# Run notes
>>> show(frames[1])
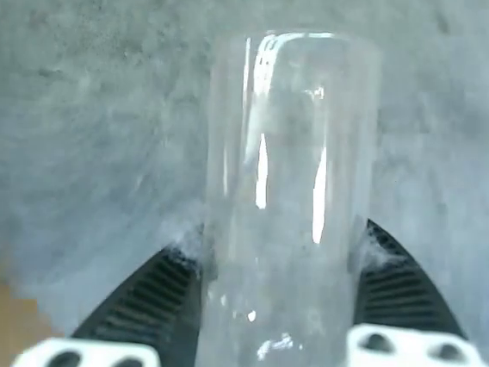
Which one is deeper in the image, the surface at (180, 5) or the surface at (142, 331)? The surface at (180, 5)
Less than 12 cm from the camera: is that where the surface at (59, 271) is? No
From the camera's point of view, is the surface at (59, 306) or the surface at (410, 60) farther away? The surface at (59, 306)
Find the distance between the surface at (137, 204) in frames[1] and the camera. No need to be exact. 15 cm
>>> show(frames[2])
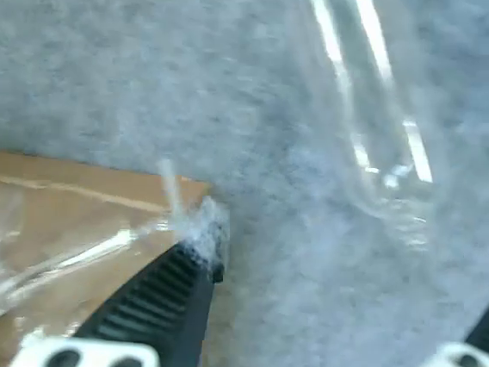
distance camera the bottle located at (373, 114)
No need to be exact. 17 cm
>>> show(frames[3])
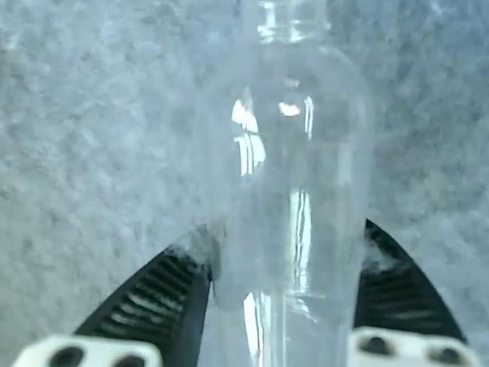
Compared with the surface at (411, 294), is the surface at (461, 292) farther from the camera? Yes
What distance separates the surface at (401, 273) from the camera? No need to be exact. 10 cm
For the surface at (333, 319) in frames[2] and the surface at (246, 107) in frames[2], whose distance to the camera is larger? The surface at (333, 319) in frames[2]
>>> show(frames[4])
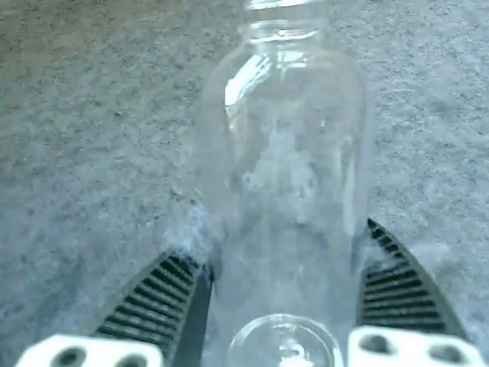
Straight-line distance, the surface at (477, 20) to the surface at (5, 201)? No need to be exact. 38 cm
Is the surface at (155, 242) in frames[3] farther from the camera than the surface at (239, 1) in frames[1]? Yes
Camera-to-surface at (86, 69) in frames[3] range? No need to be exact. 13 cm
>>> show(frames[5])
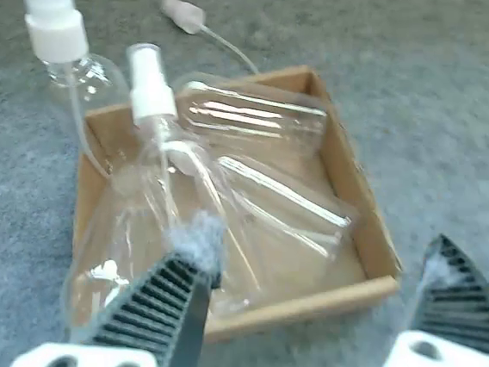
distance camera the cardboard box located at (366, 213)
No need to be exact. 21 cm
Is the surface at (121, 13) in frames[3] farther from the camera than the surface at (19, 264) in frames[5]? No
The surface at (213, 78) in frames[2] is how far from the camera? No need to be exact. 17 cm
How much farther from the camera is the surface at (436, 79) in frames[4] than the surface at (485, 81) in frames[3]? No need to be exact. 17 cm
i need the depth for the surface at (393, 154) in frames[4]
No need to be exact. 24 cm
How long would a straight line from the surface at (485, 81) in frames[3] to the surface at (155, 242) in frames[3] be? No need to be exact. 13 cm
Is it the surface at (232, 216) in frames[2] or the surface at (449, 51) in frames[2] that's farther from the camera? The surface at (232, 216) in frames[2]
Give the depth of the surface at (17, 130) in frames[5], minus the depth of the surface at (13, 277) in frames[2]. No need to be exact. 8 cm
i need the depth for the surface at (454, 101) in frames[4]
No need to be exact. 27 cm
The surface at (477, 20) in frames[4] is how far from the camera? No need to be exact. 32 cm
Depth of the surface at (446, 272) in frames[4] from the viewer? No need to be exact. 20 cm
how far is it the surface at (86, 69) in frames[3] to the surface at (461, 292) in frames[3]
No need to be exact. 16 cm
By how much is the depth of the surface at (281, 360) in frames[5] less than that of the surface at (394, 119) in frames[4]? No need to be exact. 6 cm
